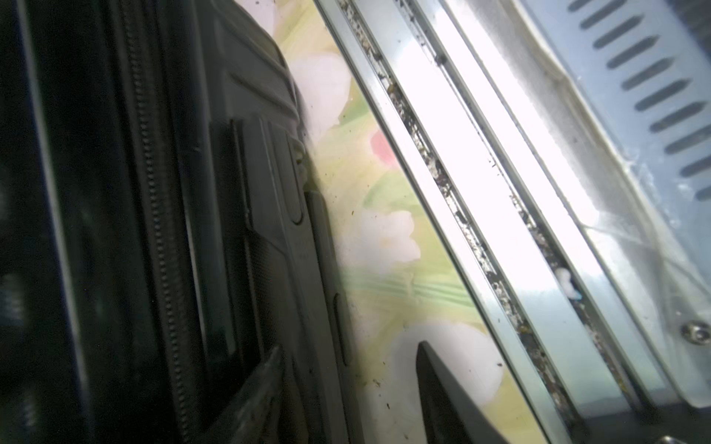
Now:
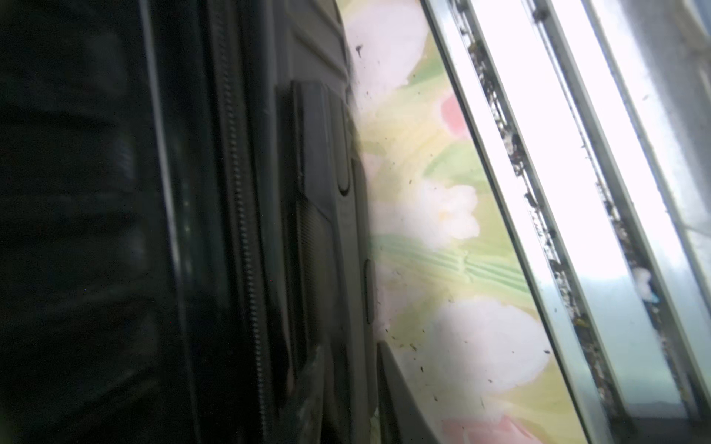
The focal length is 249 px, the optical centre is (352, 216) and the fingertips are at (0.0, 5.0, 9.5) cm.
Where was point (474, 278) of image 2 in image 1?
[422, 300]
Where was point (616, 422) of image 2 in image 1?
[574, 427]
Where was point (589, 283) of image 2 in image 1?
[522, 290]
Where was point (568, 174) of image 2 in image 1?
[486, 190]
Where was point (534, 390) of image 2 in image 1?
[496, 408]
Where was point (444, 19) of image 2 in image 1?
[363, 67]
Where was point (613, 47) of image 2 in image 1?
[497, 83]
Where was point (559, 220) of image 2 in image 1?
[486, 233]
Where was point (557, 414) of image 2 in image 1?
[522, 429]
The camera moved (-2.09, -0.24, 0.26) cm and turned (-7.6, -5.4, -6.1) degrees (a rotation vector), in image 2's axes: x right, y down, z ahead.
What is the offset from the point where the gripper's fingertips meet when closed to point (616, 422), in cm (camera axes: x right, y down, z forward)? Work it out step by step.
Match in image 1: (574, 427)
Lens distortion: small
With the camera's turn undone = (574, 427) rotated by (7.6, 5.4, 6.1) degrees = (570, 412)
Disparity in x = 570 - 616 = -46 px
Pixels from centre = 570 - 352 = 218 px
Depth = (focal length × move right - pixels from centre × move ahead) / disparity = (249 × (-2.09) - 218 × 0.26) / (-46) = (-520.41 - 56.68) / (-46) = -577.09 / (-46) = 12.5 cm
Right of the camera ≈ 13.3 cm
Down from the camera ≈ 9.7 cm
Offset = (right, down, depth) - fingertips = (13.3, 9.7, 12.5) - (0.0, 5.0, 9.5) = (13.3, 4.7, 3.0) cm
Is that point where the fingertips would close? no
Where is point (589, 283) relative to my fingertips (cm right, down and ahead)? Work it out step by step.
Match in image 1: (522, 290)
Lens distortion: small
With the camera's turn undone = (522, 290) rotated by (7.6, 5.4, 6.1) degrees = (544, 278)
Disparity in x = 544 - 589 = -45 px
Pixels from centre = 544 - 352 = 192 px
Depth = (focal length × move right - pixels from centre × move ahead) / disparity = (249 × (-2.09) - 192 × 0.26) / (-45) = (-520.41 - 49.92) / (-45) = -570.33 / (-45) = 12.7 cm
Right of the camera ≈ 12.1 cm
Down from the camera ≈ 3.2 cm
Offset = (right, down, depth) - fingertips = (12.1, 3.2, 12.7) - (0.0, 5.0, 9.5) = (12.1, -1.8, 3.2) cm
Is that point where the fingertips would close? no
